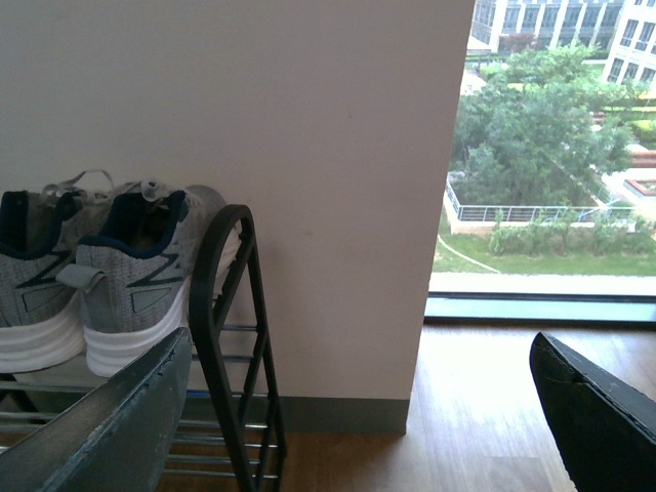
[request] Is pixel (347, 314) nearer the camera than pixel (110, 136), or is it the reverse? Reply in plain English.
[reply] The nearer one is pixel (110, 136).
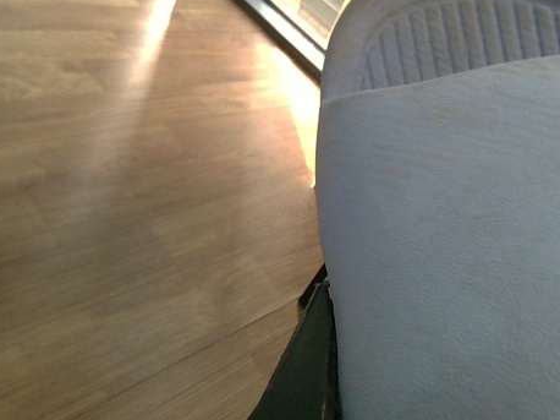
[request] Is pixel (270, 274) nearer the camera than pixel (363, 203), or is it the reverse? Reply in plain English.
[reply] The nearer one is pixel (363, 203).
